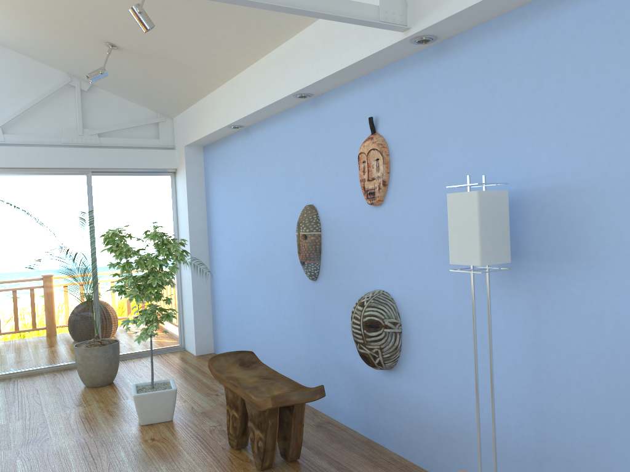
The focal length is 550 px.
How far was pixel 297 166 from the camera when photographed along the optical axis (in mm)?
3978

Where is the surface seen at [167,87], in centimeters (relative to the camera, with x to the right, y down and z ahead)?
(-137, -138, 506)

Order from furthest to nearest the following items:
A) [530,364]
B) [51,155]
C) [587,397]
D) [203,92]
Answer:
[51,155], [203,92], [530,364], [587,397]

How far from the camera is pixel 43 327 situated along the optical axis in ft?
17.6

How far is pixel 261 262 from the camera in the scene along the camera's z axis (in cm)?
464

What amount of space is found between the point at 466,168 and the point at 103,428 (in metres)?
2.98

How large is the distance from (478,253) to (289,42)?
2087mm

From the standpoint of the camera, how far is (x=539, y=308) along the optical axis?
2241 millimetres

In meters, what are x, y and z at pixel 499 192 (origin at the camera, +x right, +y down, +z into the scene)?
(0.75, -0.18, 2.22)

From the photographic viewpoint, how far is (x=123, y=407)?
165 inches

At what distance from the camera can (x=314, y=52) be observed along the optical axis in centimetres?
329

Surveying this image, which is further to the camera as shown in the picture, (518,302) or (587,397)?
(518,302)

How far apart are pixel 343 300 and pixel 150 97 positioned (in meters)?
3.23

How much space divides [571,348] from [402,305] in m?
1.04

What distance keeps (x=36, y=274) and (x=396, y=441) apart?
13.0ft

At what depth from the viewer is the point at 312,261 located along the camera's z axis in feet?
12.3

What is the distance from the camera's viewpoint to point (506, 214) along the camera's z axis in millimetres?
2242

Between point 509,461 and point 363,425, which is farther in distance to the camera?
point 363,425

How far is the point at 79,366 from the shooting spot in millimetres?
4710

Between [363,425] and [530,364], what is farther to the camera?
[363,425]

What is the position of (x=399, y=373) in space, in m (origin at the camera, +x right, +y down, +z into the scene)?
(0.48, 0.77, 3.07)

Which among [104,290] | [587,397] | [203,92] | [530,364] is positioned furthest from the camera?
[104,290]

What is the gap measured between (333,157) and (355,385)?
1473 mm
